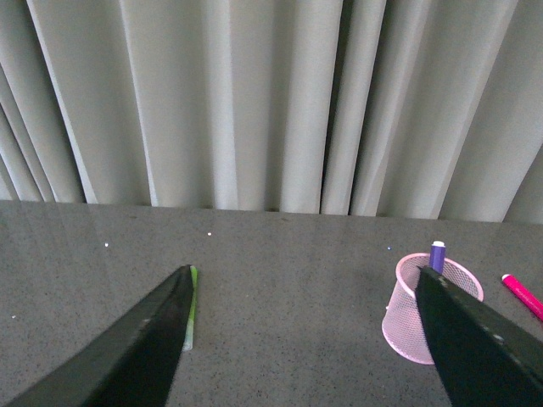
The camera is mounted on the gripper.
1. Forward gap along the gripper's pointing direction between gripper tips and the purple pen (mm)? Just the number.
238
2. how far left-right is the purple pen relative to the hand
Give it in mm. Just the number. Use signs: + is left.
-184
